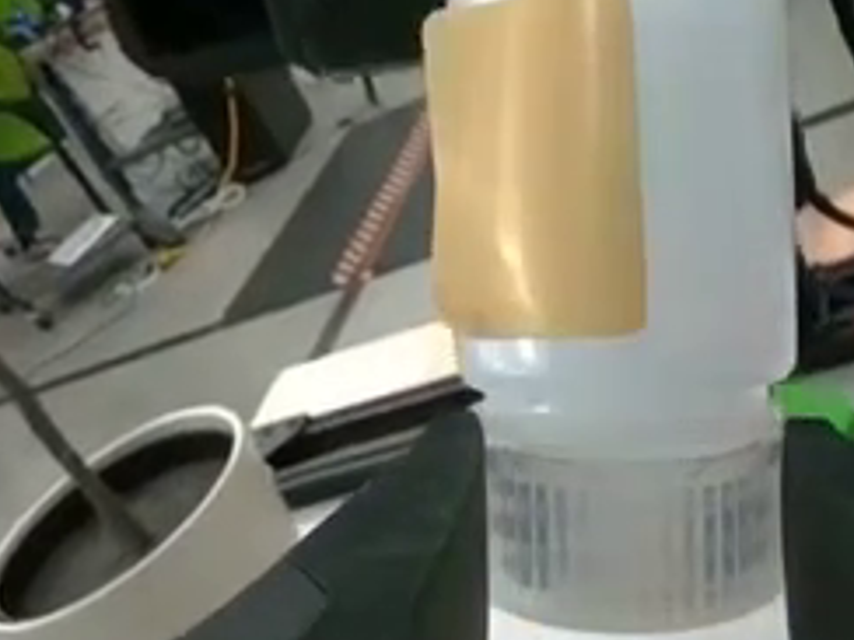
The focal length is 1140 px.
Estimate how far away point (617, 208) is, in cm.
10.1
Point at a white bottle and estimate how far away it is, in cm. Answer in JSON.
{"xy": [607, 260], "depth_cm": 10.1}
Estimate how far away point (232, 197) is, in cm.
431.6
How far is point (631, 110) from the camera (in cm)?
10.1
